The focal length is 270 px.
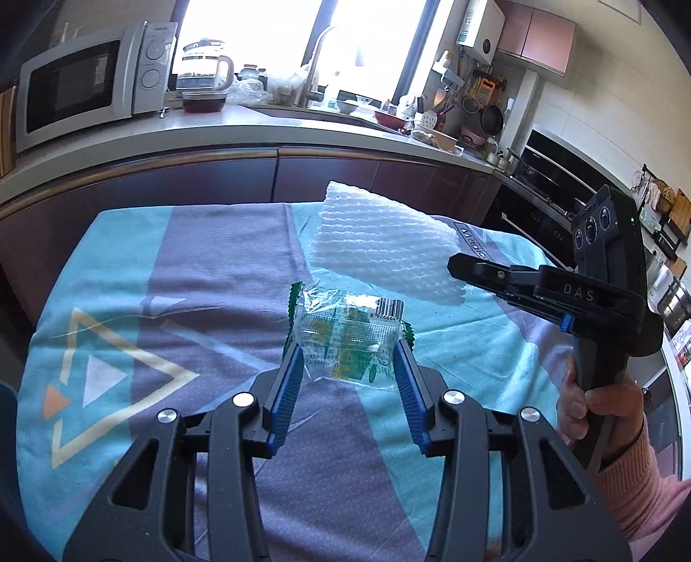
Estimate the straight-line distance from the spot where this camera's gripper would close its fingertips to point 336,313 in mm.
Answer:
19

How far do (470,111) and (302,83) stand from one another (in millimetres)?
1413

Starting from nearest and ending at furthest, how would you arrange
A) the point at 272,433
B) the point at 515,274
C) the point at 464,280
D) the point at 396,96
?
the point at 272,433, the point at 515,274, the point at 464,280, the point at 396,96

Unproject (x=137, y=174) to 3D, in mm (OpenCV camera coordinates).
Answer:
(-382, -190, 341)

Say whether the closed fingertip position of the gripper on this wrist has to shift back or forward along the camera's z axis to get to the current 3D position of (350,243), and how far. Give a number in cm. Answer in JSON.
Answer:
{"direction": "forward", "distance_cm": 3.8}

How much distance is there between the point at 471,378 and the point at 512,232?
146.9cm

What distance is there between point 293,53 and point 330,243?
4.096 ft

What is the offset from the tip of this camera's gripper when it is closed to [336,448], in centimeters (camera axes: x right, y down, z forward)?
(-0.7, 7.6, 1.9)

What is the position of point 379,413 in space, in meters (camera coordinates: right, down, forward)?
(0.023, 0.098, 0.177)

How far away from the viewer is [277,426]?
0.241 feet

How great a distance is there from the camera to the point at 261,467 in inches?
4.92

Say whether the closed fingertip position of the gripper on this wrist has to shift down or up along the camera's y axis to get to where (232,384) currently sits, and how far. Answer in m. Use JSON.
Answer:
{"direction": "down", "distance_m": 0.038}

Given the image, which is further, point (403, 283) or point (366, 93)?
point (366, 93)

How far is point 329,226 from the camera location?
170 mm

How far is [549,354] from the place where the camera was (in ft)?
0.912

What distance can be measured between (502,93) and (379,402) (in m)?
2.298

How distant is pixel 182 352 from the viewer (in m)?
0.165

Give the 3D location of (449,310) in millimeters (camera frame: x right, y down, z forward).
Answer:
(119, 35, 294)

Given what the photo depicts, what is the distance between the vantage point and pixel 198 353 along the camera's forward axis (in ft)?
0.559

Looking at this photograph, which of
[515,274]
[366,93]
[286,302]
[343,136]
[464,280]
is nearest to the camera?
[515,274]

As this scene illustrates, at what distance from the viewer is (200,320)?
0.624 feet

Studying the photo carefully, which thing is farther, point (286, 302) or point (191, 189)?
point (191, 189)

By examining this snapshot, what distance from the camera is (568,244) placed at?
1.111 m

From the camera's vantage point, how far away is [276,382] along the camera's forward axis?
0.087 meters

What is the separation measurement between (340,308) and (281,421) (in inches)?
2.55

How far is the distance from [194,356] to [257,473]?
0.315 ft
